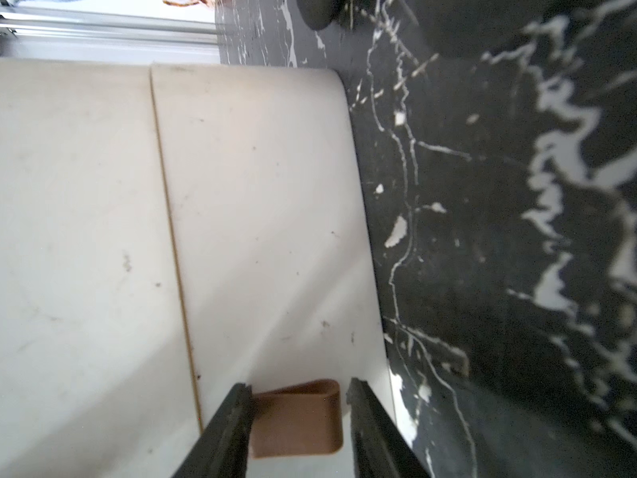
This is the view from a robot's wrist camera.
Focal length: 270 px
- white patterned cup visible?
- nope
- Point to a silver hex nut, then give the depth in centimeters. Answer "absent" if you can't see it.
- absent
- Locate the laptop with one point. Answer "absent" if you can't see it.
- absent
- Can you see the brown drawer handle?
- yep
